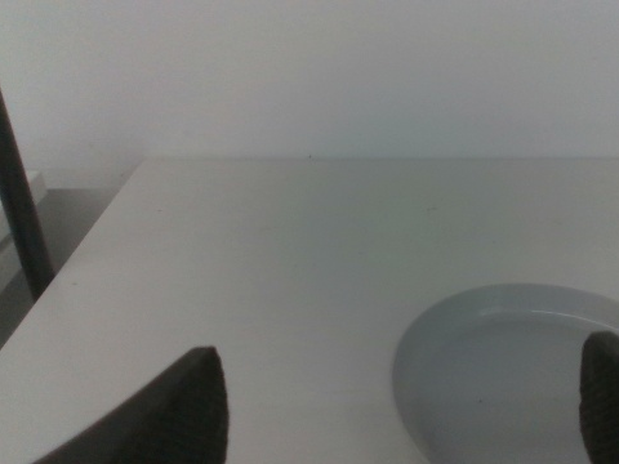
Is the dark pole near 8,154 less than 30 inches from the gripper's fingertips?
a) No b) Yes
b)

In the photo, does the grey bowl near 543,367 appear to the left of the hand?
a) Yes b) No
b)

what depth is the grey bowl near 543,367 at
a) 6.1 inches b) 13.9 inches c) 21.0 inches d) 9.2 inches
b)

